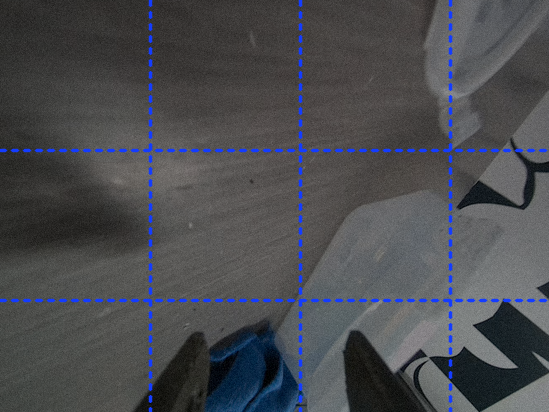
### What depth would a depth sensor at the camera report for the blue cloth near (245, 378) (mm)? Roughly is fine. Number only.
197

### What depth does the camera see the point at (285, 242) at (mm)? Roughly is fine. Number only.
159

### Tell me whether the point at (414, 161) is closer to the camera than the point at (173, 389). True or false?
false

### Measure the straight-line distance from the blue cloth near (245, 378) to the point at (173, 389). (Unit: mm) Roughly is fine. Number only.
144

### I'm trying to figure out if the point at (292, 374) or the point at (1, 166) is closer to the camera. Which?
point at (1, 166)

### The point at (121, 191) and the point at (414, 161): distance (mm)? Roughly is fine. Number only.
209

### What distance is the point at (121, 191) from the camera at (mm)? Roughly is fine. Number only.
74

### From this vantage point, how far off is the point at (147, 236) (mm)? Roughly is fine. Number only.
89

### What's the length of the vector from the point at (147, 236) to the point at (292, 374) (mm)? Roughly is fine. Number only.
193

